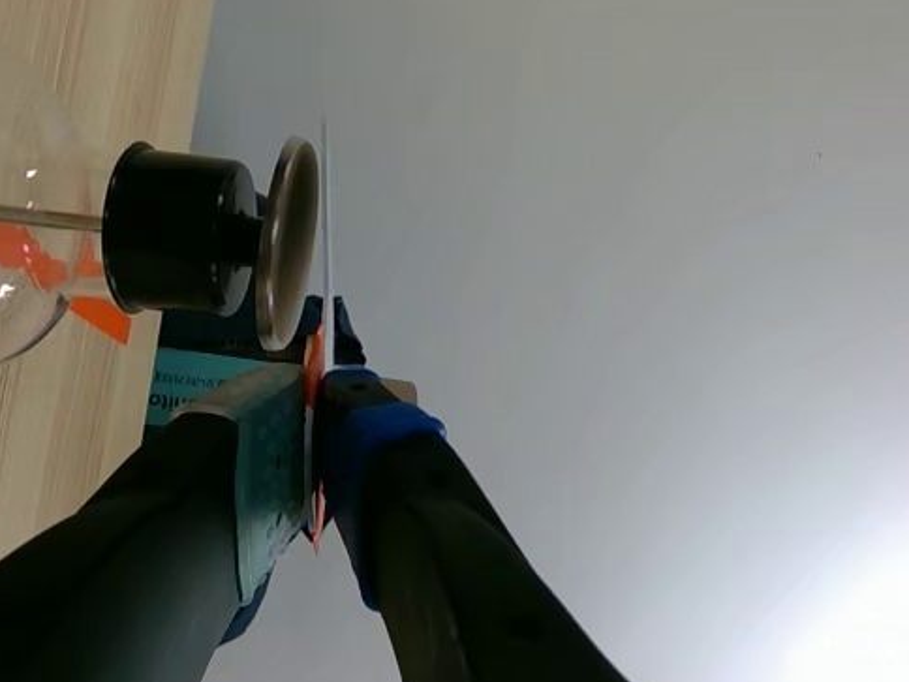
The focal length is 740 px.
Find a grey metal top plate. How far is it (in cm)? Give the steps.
Location: (288, 241)
Endpoints: (269, 350), (304, 141)
Size in the image = sqrt((304 - 269)^2 + (350 - 141)^2) = 212 px
Actual size: about 4.6 cm
Depth = focal length * actual size / size in the image = 740 * 4.6 / 212 = 16.1 cm
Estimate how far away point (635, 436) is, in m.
1.218
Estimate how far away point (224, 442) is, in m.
0.094
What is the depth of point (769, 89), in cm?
96.3
